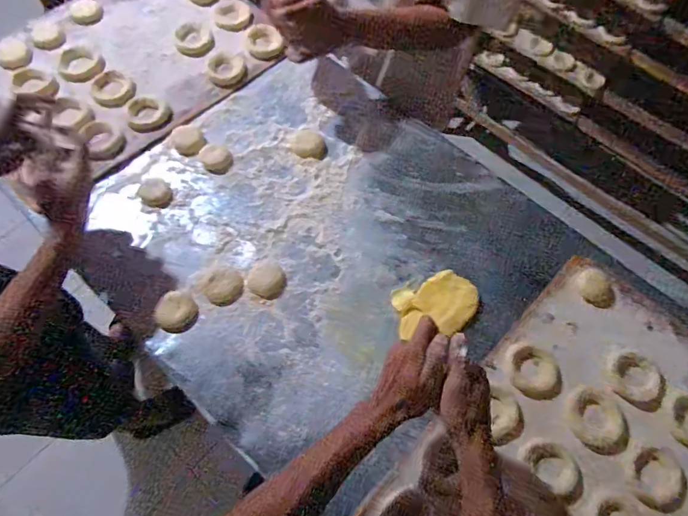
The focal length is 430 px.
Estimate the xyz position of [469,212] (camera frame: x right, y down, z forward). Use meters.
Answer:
(0.220, -0.078, 0.744)

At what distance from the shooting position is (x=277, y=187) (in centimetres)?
75.9

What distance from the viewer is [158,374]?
0.61 metres

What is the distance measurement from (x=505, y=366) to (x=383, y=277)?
0.23 meters

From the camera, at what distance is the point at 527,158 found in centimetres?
178.3

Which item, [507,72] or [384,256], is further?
[507,72]

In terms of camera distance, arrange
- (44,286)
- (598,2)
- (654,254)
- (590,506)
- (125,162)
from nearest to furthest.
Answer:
(590,506)
(44,286)
(125,162)
(598,2)
(654,254)

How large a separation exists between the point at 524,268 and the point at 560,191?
126.1cm

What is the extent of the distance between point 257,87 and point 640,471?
35.61 inches

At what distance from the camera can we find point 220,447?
1.875 ft

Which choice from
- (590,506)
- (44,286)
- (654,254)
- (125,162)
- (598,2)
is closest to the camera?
(590,506)

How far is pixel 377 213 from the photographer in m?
0.75

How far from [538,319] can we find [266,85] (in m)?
0.67

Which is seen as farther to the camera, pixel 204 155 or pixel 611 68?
pixel 611 68

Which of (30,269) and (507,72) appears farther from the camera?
(507,72)

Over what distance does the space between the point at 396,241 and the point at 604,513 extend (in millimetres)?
476

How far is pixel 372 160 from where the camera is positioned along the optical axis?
791mm

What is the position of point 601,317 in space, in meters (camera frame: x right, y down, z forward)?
(0.406, 0.095, 0.663)

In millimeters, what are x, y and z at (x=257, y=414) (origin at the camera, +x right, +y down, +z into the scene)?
(-122, 221, 591)

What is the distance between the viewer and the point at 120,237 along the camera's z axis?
688mm

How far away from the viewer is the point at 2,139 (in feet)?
1.90

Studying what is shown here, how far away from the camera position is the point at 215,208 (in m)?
0.74

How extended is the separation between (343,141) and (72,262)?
19.28 inches
